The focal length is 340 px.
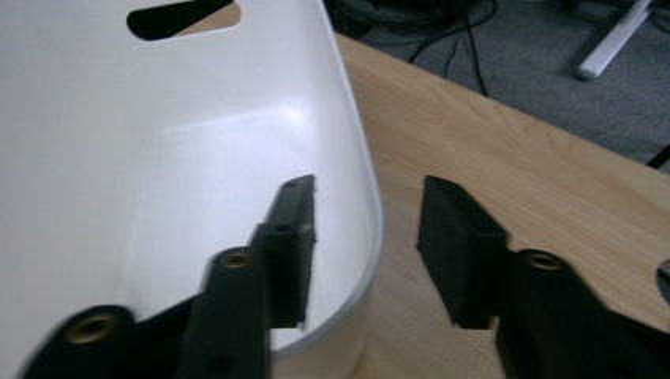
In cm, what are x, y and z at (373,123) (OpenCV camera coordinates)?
(3.7, -6.1, 31.6)

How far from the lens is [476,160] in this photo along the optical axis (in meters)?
0.28

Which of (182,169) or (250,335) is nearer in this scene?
(250,335)

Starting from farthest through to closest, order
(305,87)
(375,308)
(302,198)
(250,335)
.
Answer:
1. (305,87)
2. (375,308)
3. (302,198)
4. (250,335)

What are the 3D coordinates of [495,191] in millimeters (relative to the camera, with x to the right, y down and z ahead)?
(124, 1, 263)

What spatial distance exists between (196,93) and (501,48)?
4.547ft

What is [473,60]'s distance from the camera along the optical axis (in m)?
1.31

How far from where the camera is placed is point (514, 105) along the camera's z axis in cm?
115.8

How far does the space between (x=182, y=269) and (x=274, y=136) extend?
4.75 inches

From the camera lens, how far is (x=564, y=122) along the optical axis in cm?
109.5

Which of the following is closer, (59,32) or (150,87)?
(59,32)

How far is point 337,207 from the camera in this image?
23.8cm

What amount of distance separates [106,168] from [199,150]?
6.7cm

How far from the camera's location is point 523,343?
6.5cm

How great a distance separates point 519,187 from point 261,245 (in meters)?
0.25

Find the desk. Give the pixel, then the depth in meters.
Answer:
(506,158), 0.280 meters

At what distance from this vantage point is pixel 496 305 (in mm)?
76

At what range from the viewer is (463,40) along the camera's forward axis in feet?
4.54
